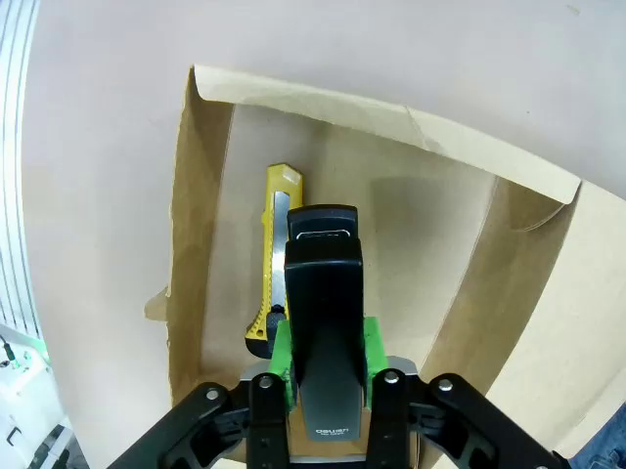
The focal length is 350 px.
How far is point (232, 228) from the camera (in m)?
0.236
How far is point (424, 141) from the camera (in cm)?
13.2
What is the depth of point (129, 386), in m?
0.294
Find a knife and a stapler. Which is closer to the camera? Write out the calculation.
Knife: at (274, 255), depth ≈ 23.6 cm
Stapler: at (324, 321), depth ≈ 12.0 cm
Comparison: 12.0 < 23.6
Answer: stapler
